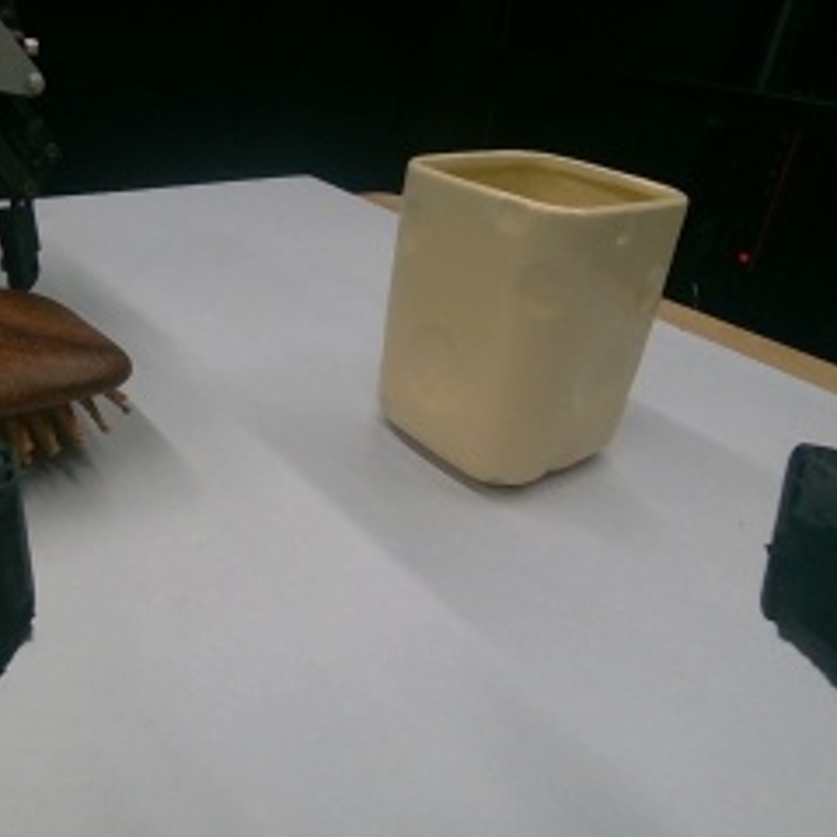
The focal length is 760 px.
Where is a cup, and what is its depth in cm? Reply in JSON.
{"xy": [538, 235], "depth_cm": 23.7}
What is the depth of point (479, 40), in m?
1.385
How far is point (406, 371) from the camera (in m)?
0.300
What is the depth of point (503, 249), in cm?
24.5
